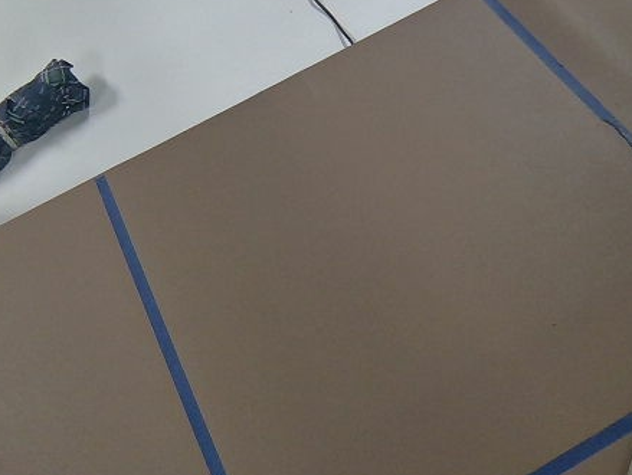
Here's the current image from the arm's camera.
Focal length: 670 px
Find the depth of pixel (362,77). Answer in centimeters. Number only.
61.7
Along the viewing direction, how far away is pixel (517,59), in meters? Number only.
0.594
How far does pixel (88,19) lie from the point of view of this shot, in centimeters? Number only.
86.6
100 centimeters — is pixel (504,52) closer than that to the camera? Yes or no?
yes
